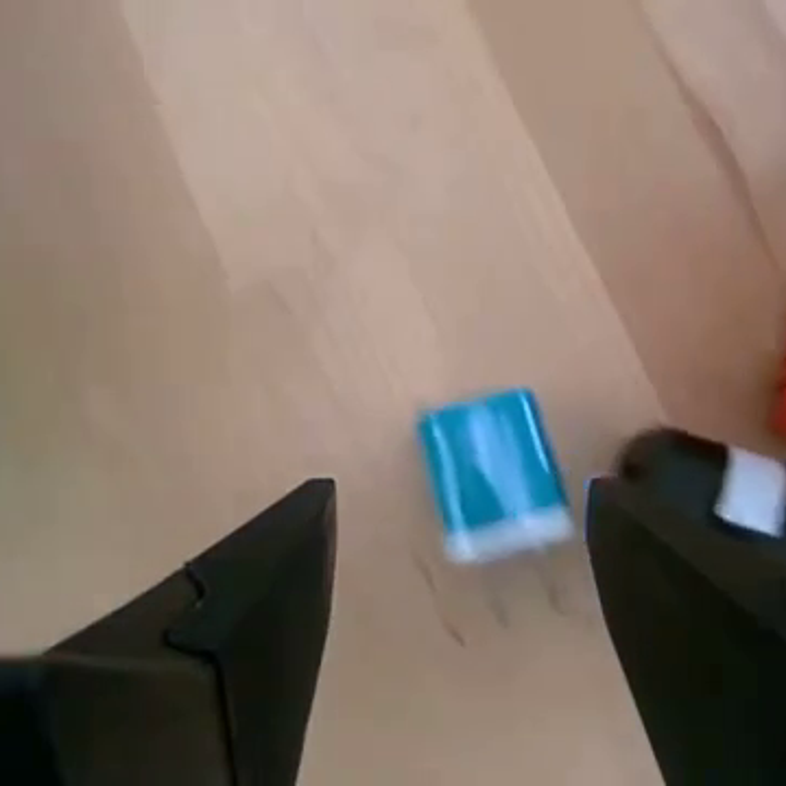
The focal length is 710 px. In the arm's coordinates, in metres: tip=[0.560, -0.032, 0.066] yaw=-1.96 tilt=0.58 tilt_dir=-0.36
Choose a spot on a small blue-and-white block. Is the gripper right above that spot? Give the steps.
Small blue-and-white block: at (492, 474)
Spot straight below the gripper: (458, 519)
Gap right in the image ≈ 0.007 m
Gap up in the image ≈ 0.009 m
Image right, in the arm's axes = (cos(yaw), sin(yaw)) = (cos(-1.96), sin(-1.96)) = (-0.379, -0.925)
Image up, in the arm's axes = (-sin(yaw), cos(yaw)) = (0.925, -0.379)
Move = gap right × image right + gap up × image up = 0.007 × (-0.379, -0.925) + 0.009 × (0.925, -0.379) = (0.006, -0.010) m
Target = tip + move = (0.560, -0.032) + (0.006, -0.010) = (0.566, -0.042) m
Distance to move = √(0.006² + (-0.010)²) = 0.012 m
Lined up (within 0.02 m)? 0.012 < 0.02, so yes
